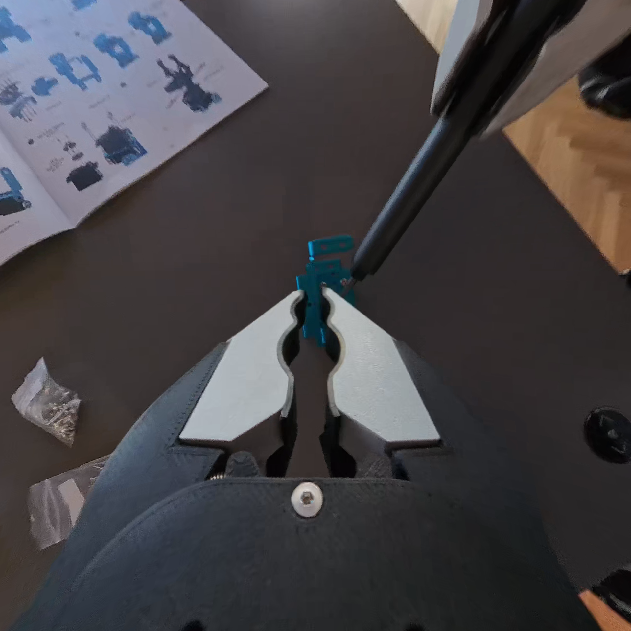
Prompt: Find the depth of pixel <97, 557>.
Response: 1.7 inches

Prompt: For this image, determine the depth of pixel <404, 142>.
Response: 8.9 inches

Prompt: I'd like the distance from the camera to pixel <434, 303>.
Response: 7.8 inches

Prompt: Please report the distance between the lens and pixel <328, 96>.
Response: 9.3 inches

Prompt: For my depth test, please say which of pixel <411, 548> and pixel <208, 338> is the farther object.
Response: Pixel <208, 338>

Prompt: distance camera pixel <285, 309>
Response: 4.5 inches

